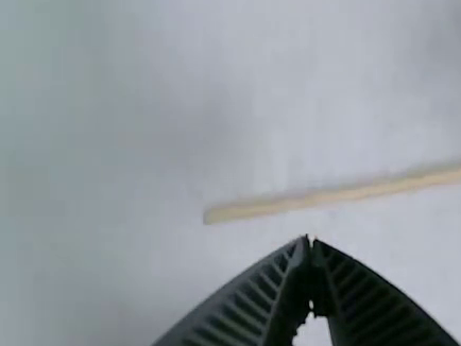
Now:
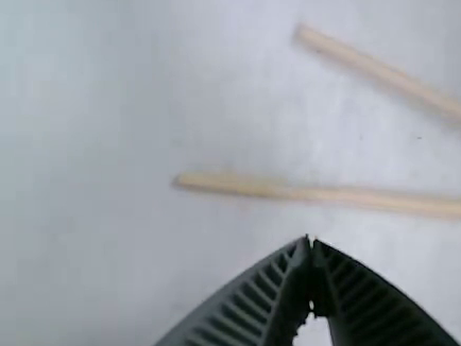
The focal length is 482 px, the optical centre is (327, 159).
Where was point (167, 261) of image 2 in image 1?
[226, 280]
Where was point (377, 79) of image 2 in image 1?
[339, 88]
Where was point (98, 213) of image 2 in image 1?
[161, 261]
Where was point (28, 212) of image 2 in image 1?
[109, 276]
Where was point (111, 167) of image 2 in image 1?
[156, 224]
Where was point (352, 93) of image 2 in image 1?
[322, 107]
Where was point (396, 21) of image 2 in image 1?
[339, 34]
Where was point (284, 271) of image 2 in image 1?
on the gripper
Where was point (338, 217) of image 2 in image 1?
[344, 208]
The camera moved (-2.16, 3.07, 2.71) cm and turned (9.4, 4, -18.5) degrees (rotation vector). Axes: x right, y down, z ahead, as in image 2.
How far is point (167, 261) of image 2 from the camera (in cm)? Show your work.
Same point in image 1: (226, 280)
Lens distortion: small
With the camera's turn undone = (226, 280) rotated by (-9.4, -4, 18.5) degrees = (135, 323)
Parallax in y = 323 - 261 = 62 px
Pixels from centre = 323 - 159 = 164 px
Depth = (focal length * move down - pixels from centre * move ahead) / parallax = (482 * 3.07 - 164 * 2.71) / 62 = (1479.74 - 444.44) / 62 = 1035.3 / 62 = 16.7 cm
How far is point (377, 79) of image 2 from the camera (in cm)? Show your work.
Same point in image 1: (339, 88)
Lens distortion: small
With the camera's turn undone = (339, 88) rotated by (-9.4, -4, 18.5) degrees = (315, 168)
Parallax in y = 168 - 79 = 89 px
Pixels from centre = 168 - 159 = 9 px
Depth = (focal length * move down - pixels from centre * move ahead) / parallax = (482 * 3.07 - 9 * 2.71) / 89 = (1479.74 - 24.39) / 89 = 1455.35 / 89 = 16.4 cm
